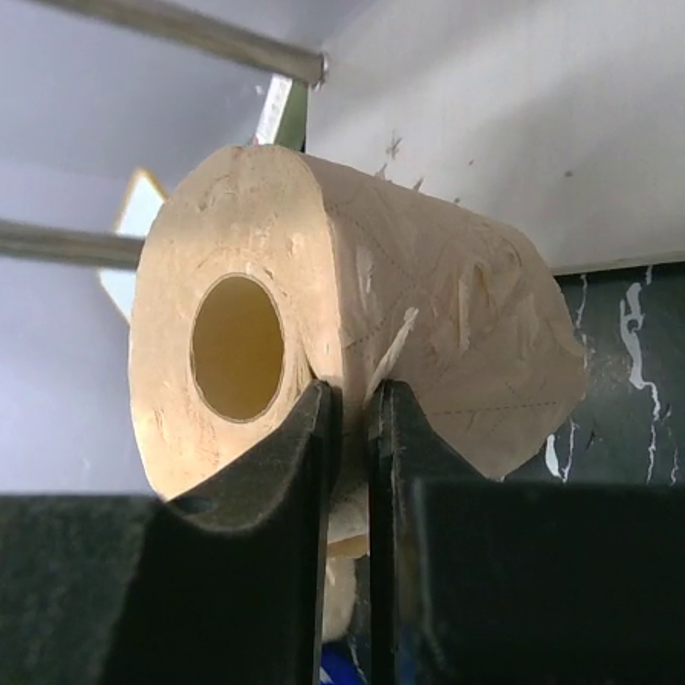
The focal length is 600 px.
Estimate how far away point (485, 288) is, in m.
0.163
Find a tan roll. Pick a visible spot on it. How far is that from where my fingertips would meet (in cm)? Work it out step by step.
Where the fingertips would meet: at (358, 391), depth ≈ 14.9 cm
Tan roll: at (292, 268), depth ≈ 14.7 cm
Ahead = object depth - fingertip depth = 14.7 - 14.9 = -0.2 cm
Right of the fingertips ≈ -1.6 cm
Down from the fingertips ≈ -3.0 cm
Straight-line distance = √(ahead² + right² + down²) = √((-0.2)² + (-1.6)² + (-3.0)²) = 3.4 cm
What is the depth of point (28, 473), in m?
0.858
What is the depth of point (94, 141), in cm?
82.7
